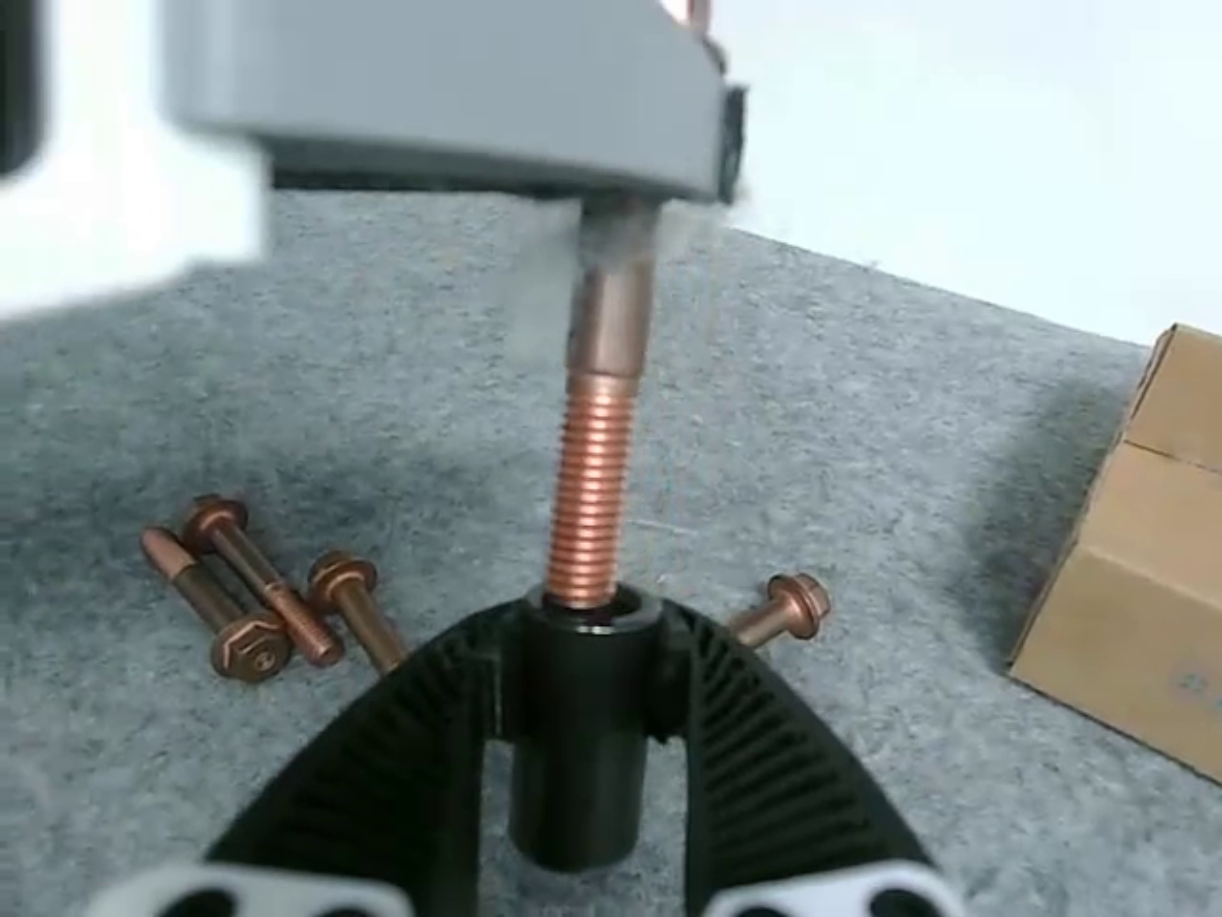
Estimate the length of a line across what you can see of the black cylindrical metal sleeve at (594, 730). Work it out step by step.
True size ~ 1.7 cm
Endpoints: (519, 728), (645, 732)
Size in the image = sqrt((645 - 519)**2 + (732 - 728)**2) = 126 px
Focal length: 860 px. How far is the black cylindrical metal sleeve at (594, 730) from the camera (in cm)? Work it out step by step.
Depth = focal length * true size / size in the image = 860 * 1.7 / 126 = 11.6 cm
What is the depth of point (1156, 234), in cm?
37.9
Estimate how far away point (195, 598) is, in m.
0.247
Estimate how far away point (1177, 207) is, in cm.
36.9
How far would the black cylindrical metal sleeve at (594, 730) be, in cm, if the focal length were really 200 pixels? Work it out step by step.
Depth = focal length * true size / size in the image = 200 * 1.7 / 126 = 2.7 cm
